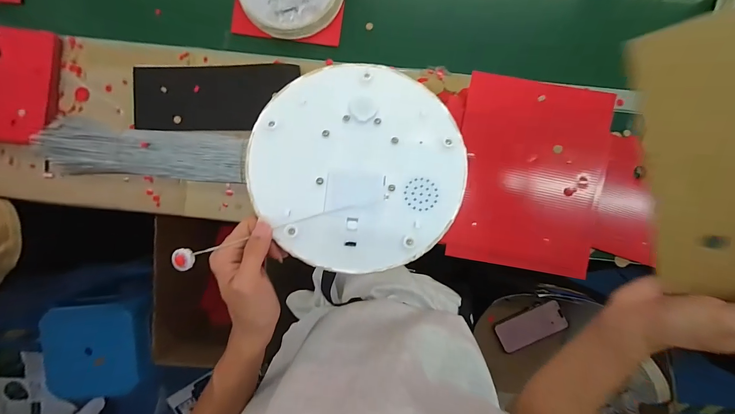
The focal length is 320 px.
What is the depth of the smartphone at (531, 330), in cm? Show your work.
Edge pixels: (499, 340), (561, 312)
Physical span across the view ≈ 15.5 cm
Apparent span = √((561 − 499)² + (340 − 312)²) = 68 px
Distance from the camera = focal length × physical span ÷ apparent span = 320 × 15.5 ÷ 68 = 72.9 cm
